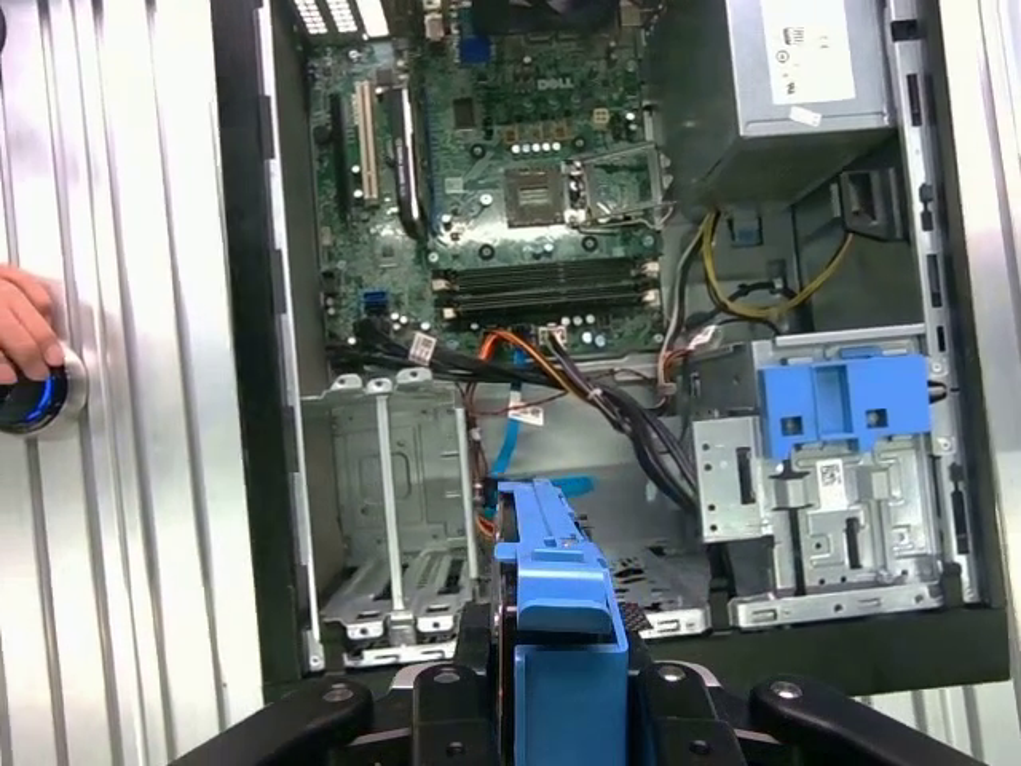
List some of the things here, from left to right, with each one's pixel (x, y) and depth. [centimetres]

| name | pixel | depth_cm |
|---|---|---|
| green motherboard | [468, 184] | 45.9 |
| yellow cable | [707, 229] | 44.4 |
| metal power supply | [758, 99] | 32.2 |
| blue plastic latch bracket | [862, 398] | 30.6 |

